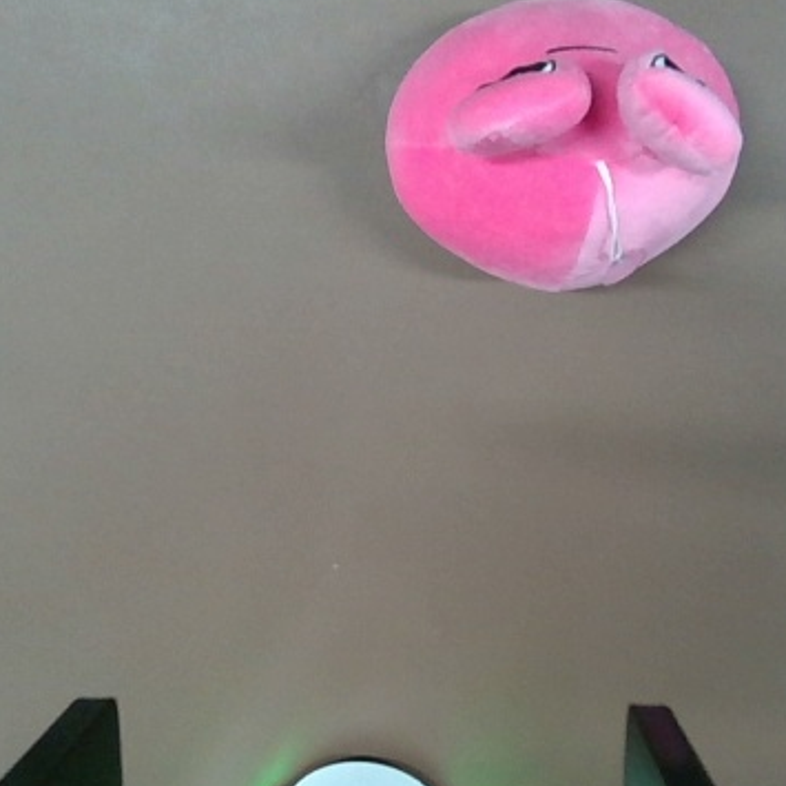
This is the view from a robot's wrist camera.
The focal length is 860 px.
Which side edge of the image, right or left, would the pink toy at pixel (565, 131) reach first if pushed sideways along the shortest route out?
A) right
B) left
A
If the pink toy at pixel (565, 131) were shoved to the left across the picture, would it head toward the middle or the edge?
A) the middle
B) the edge
A
